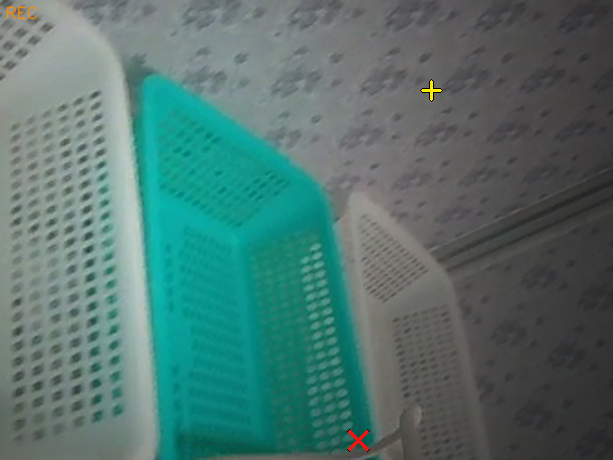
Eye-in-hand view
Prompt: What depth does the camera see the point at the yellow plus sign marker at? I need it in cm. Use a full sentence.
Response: The point at the yellow plus sign marker has a depth from the camera of 72.8 cm.

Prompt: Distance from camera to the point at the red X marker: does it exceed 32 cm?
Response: Yep

